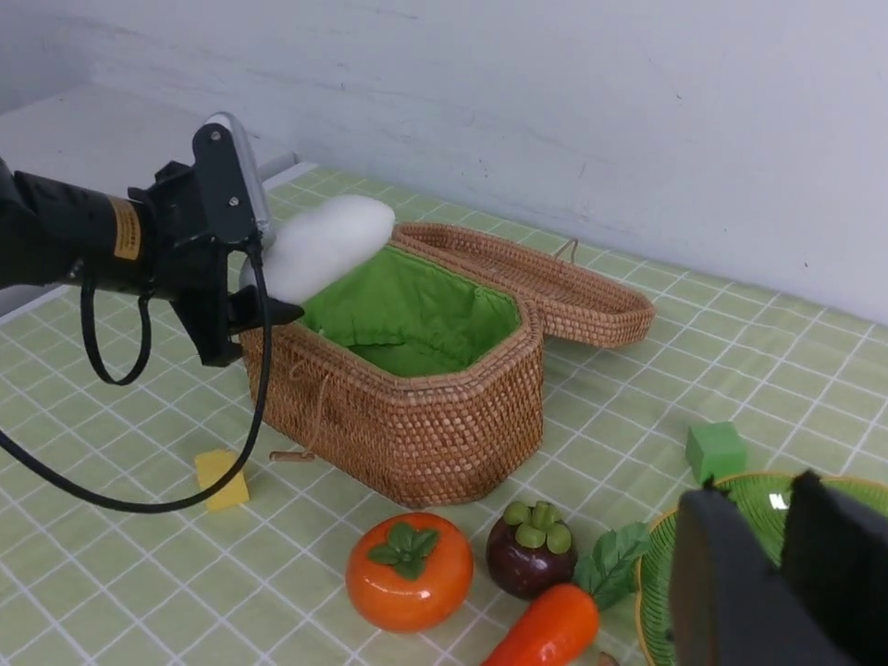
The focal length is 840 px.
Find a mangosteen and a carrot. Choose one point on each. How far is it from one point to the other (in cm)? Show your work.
Mangosteen: pixel (532, 556), depth ≈ 57.1 cm
Carrot: pixel (548, 639), depth ≈ 53.0 cm
Gap in the image plane ≈ 4.2 cm
Depth gap = 57.1 - 53.0 = 4.1 cm
Distance = √(gap in the image plane² + depth gap²) = √(4.2² + 4.1²) = 5.9 cm
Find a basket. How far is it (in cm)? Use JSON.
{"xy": [598, 313], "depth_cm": 72.3}
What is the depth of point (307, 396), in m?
0.677
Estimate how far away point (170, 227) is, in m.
0.515
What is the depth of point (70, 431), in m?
0.802
